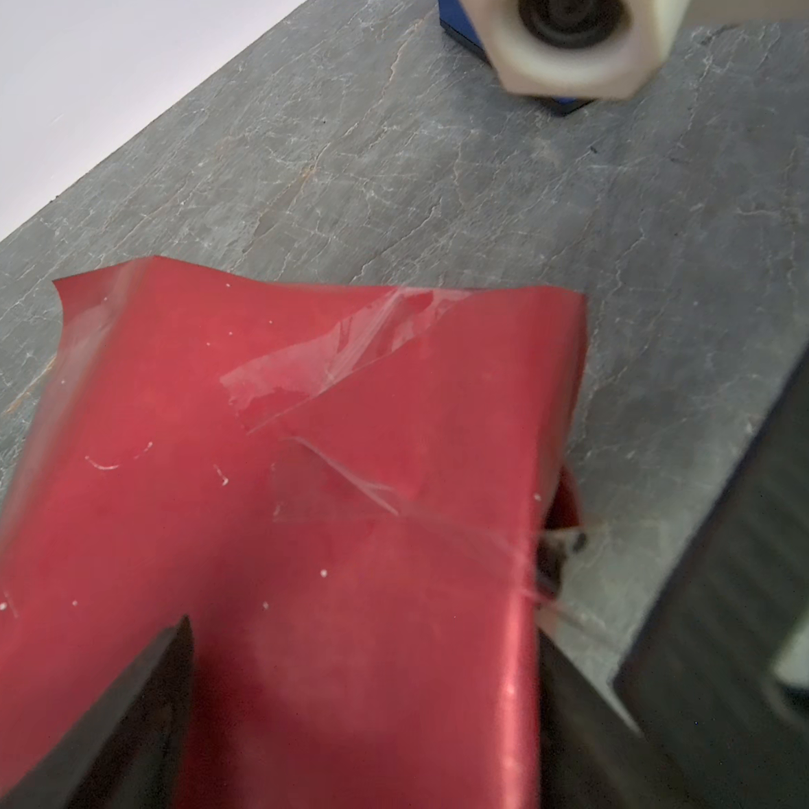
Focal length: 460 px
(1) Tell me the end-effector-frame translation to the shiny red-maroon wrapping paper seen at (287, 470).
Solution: Left: 11 mm, then up: 23 mm, then forward: 29 mm.
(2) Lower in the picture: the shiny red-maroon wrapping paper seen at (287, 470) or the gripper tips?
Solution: The gripper tips.
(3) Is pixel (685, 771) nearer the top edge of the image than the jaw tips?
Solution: No.
